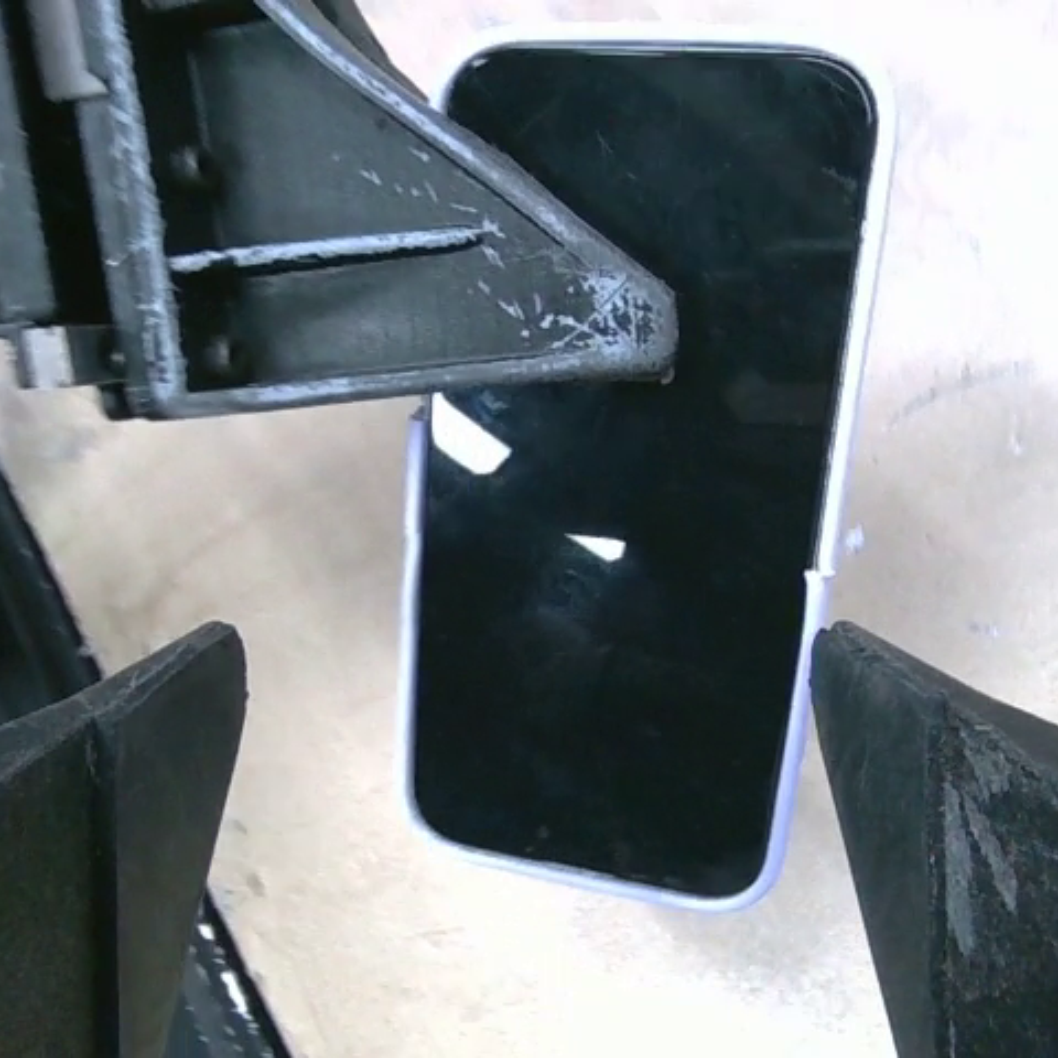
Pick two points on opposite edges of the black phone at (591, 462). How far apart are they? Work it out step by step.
Actual size ≈ 7.4 cm
Endpoints: (413, 447), (843, 484)
Apparent size = √((843 - 413)² + (484 - 447)²) = 432 px
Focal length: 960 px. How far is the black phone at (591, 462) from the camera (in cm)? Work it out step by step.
Distance = focal length × actual size / apparent size = 960 × 7.4 / 432 = 16.4 cm
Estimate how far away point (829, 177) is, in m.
0.145
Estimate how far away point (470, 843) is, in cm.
18.9
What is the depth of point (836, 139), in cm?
14.4
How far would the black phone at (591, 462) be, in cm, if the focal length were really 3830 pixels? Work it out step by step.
Distance = focal length × actual size / apparent size = 3830 × 7.4 / 432 = 65.6 cm
